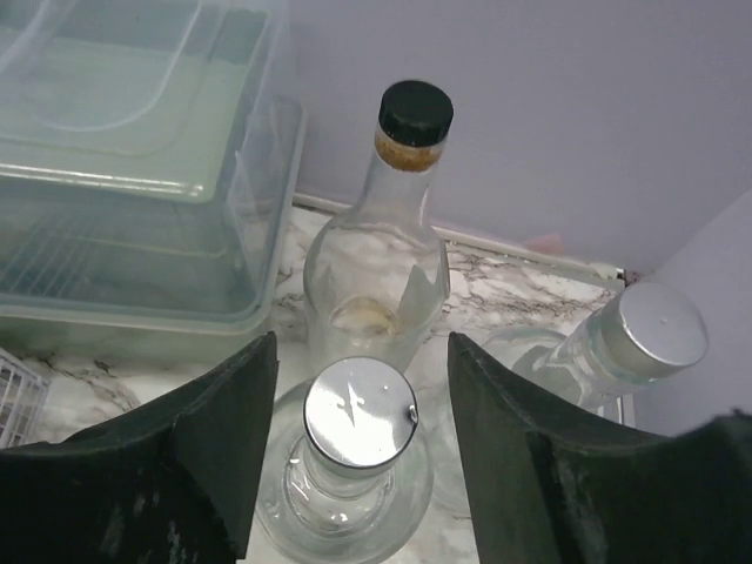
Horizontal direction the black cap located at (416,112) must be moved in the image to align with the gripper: left.
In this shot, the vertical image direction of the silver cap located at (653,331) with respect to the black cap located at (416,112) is down.
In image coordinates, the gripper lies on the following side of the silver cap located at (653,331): left.
